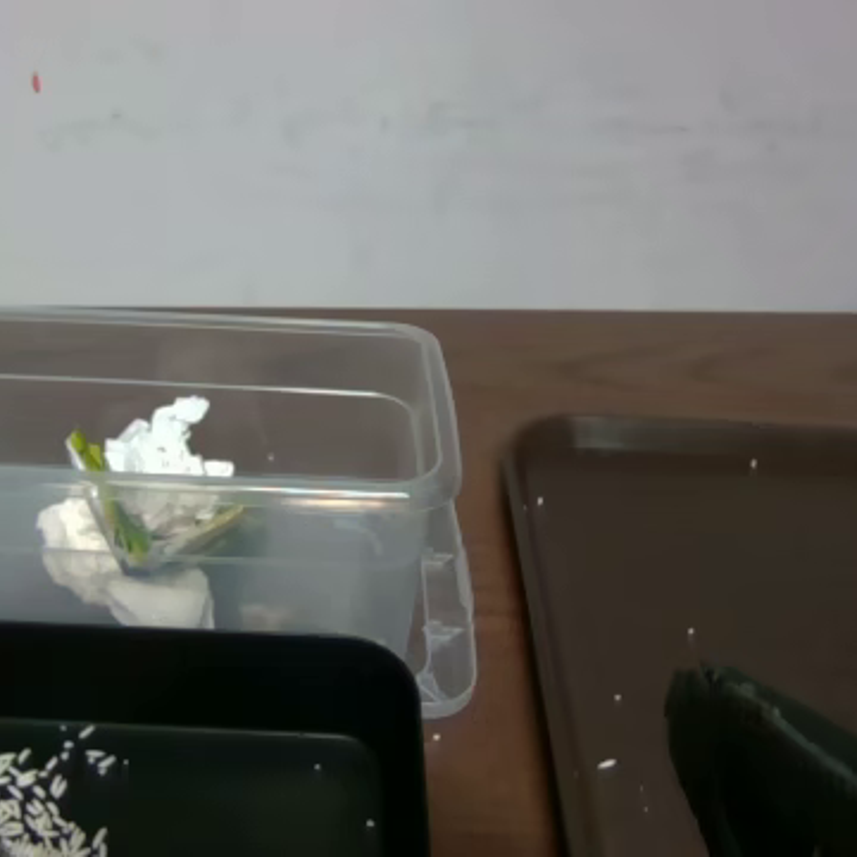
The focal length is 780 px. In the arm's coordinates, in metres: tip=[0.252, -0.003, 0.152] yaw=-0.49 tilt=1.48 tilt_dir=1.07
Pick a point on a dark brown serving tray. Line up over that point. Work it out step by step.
Dark brown serving tray: pixel (834, 560)
Spot straight below the gripper: below the picture
Error right in the picture ≈ 0.247 m
Error up in the picture ≈ 0.213 m
Picture right, in the arm's axes = (cos(yaw), sin(yaw)) = (cos(-0.49), sin(-0.49)) = (0.882, -0.471)
Picture up, in the arm's axes = (-sin(yaw), cos(yaw)) = (0.471, 0.882)
Move = error right × picture right + error up × picture up = 0.247 × (0.882, -0.471) + 0.213 × (0.471, 0.882) = (0.318, 0.072) m
New position = tip + move = (0.252, -0.003) + (0.318, 0.072) = (0.570, 0.069) m
Length of the move = √(0.318² + 0.072²) = 0.326 m
Already lined up (within 0.02 m)? 0.326 ≥ 0.02, so no
